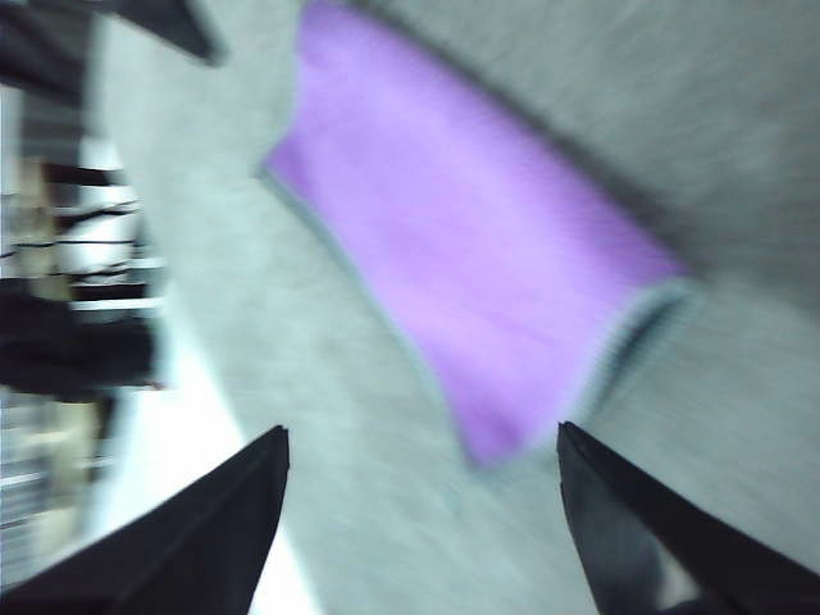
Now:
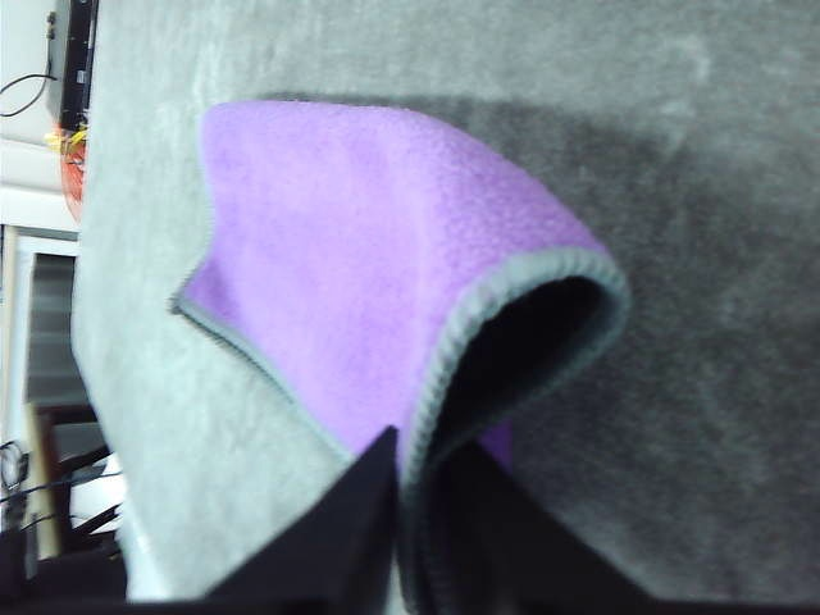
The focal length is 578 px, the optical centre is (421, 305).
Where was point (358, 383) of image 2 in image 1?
[422, 287]
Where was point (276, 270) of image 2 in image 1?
[359, 173]
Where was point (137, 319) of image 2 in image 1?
[188, 138]
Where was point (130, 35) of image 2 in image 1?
out of view
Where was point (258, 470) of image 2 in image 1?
[319, 312]
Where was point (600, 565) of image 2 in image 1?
on the gripper
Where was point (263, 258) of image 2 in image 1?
[347, 157]
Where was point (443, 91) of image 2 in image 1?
[533, 96]
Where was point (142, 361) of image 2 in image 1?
[194, 181]
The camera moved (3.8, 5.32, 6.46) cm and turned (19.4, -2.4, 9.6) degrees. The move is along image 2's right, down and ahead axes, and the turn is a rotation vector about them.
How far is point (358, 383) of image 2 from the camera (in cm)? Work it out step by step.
Match in image 1: (422, 287)
Lens distortion: small
Corrected for the turn = (422, 287) rotated by (-19.4, 2.4, -9.6) degrees = (461, 486)
Parallax in x = 461 - 358 = 103 px
Pixels from centre = 461 - 421 = 40 px
Depth = (focal length * move right - pixels from centre * move ahead) / parallax = (578 * 3.8 - 40 * 6.46) / 103 = (2196.4 - 258.4) / 103 = 1938 / 103 = 18.8 cm
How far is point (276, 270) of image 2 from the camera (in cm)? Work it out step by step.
Match in image 1: (359, 173)
Lens distortion: small
Corrected for the turn = (359, 173) rotated by (-19.4, 2.4, -9.6) degrees = (380, 380)
Parallax in y = 380 - 270 = 110 px
Pixels from centre = 380 - 305 = 75 px
Depth = (focal length * move down - pixels from centre * move ahead) / parallax = (578 * 5.32 - 75 * 6.46) / 110 = (3074.96 - 484.5) / 110 = 2590.46 / 110 = 23.5 cm
